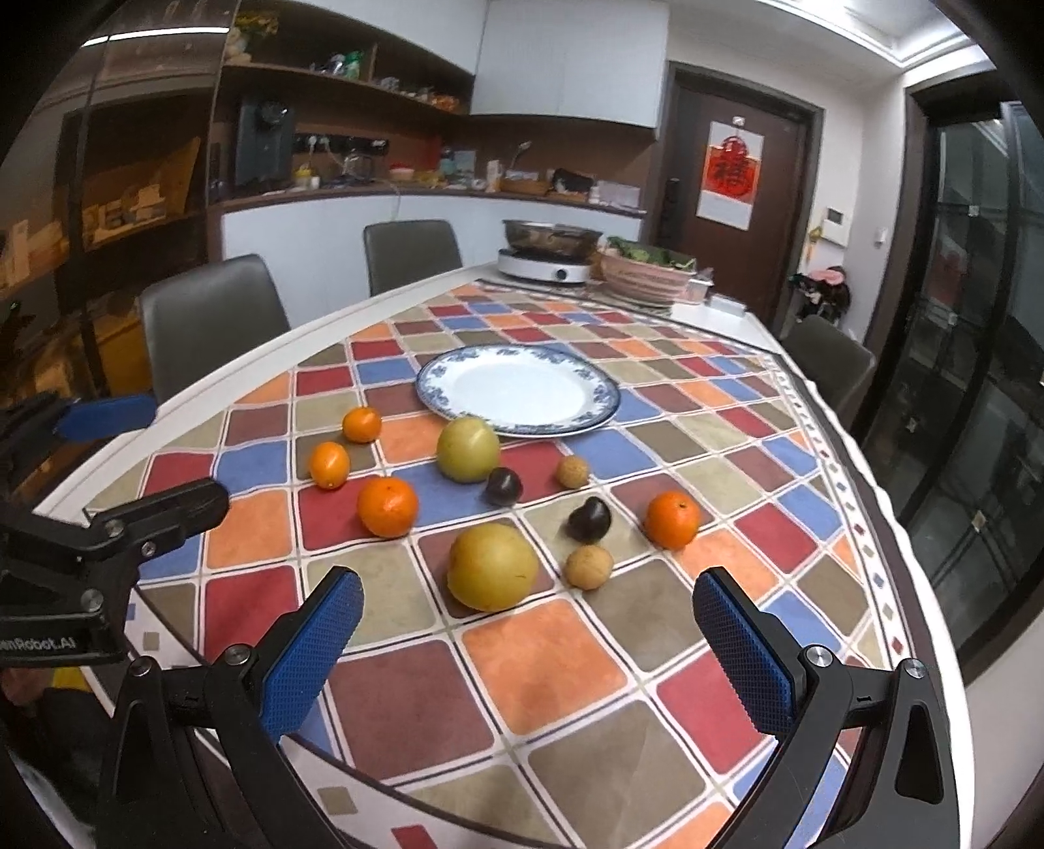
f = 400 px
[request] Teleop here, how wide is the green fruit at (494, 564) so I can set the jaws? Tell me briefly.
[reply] Around 5 centimeters across.
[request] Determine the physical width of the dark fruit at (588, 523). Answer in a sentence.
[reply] I'd put it at 3 centimeters.
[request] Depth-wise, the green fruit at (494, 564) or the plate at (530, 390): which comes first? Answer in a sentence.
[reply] I'd say the green fruit.
